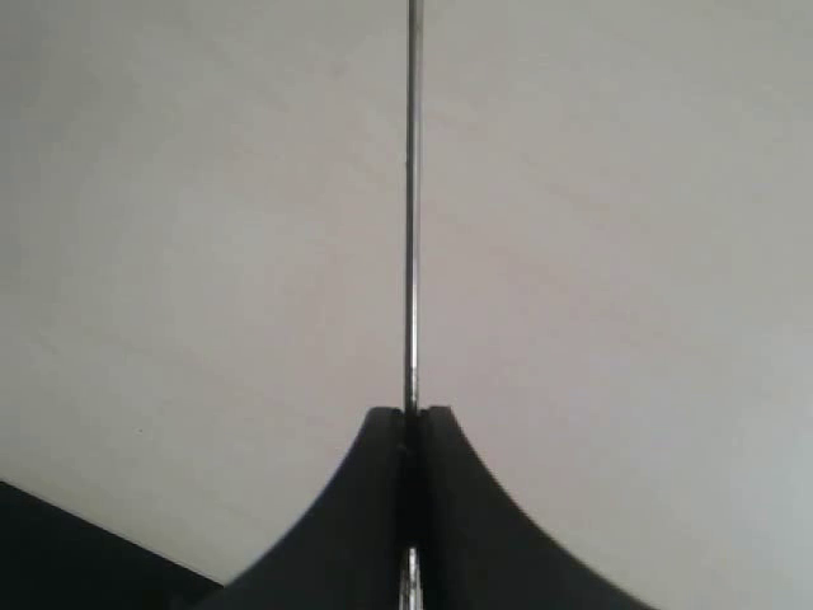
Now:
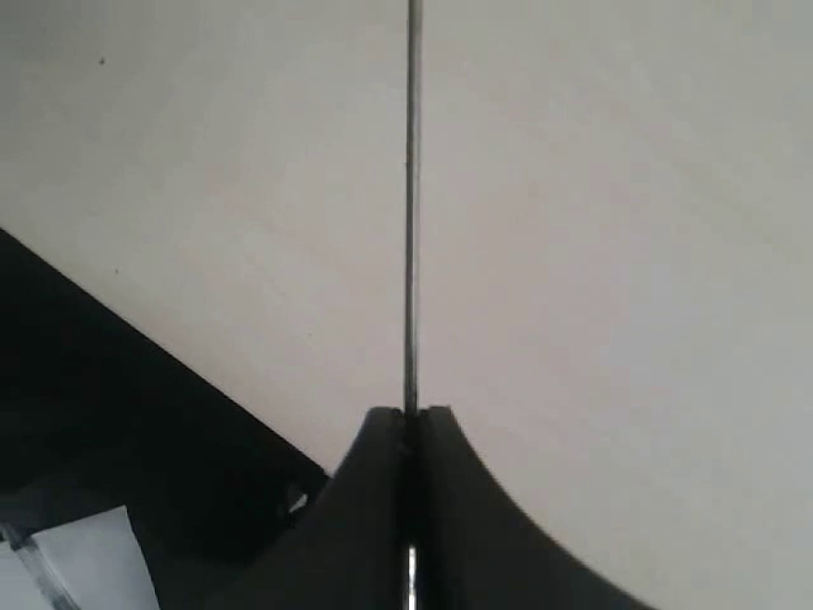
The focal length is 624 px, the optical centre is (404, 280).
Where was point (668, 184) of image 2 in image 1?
[440, 237]
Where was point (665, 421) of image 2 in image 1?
[481, 444]
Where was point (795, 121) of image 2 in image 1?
[526, 171]
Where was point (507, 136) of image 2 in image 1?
[297, 215]
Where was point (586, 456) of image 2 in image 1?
hidden
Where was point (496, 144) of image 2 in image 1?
[288, 223]
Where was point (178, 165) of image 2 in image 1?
out of view
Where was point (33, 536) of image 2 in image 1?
out of view
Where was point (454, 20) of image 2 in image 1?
[230, 121]
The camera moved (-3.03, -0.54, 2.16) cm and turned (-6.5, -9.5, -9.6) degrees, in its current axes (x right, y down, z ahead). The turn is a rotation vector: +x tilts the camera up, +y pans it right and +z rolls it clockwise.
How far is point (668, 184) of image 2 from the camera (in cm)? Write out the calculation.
Match in image 1: (440, 237)
Lens distortion: small
With the camera's turn undone = (440, 237) rotated by (6.5, 9.5, 9.6) degrees = (560, 179)
Shift in x = 560 - 668 = -108 px
Pixels from centre = 560 - 404 = 156 px
Depth = (focal length × move right - pixels from centre × move ahead) / shift = (624 × (-3.03) - 156 × 2.16) / (-108) = (-1890.72 - 336.96) / (-108) = -2227.68 / (-108) = 20.6 cm
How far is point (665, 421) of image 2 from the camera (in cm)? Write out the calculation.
Match in image 1: (481, 444)
Lens distortion: small
With the camera's turn undone = (481, 444) rotated by (6.5, 9.5, 9.6) degrees = (562, 393)
Shift in x = 562 - 665 = -103 px
Pixels from centre = 562 - 404 = 158 px
Depth = (focal length × move right - pixels from centre × move ahead) / shift = (624 × (-3.03) - 158 × 2.16) / (-103) = (-1890.72 - 341.28) / (-103) = -2232 / (-103) = 21.7 cm
